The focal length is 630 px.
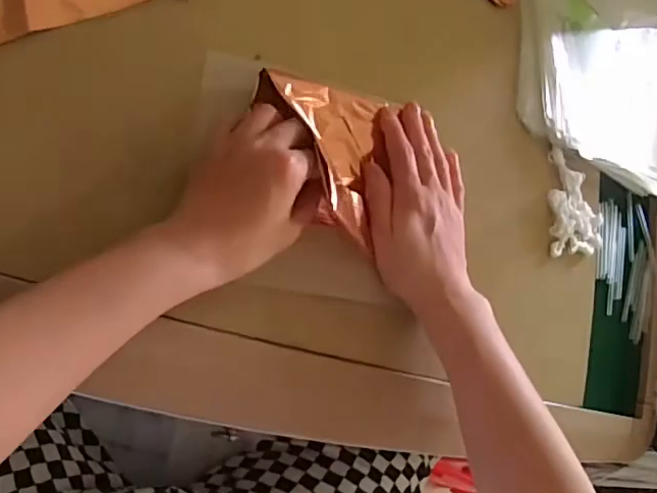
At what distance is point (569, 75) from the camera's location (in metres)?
0.596

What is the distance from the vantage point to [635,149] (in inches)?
24.31

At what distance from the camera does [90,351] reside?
319 mm

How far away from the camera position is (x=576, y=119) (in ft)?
1.933

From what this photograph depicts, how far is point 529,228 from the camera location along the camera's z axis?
549 mm

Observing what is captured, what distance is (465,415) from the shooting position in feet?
1.382

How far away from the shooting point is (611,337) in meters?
0.594

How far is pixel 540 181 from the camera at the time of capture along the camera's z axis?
22.29 inches
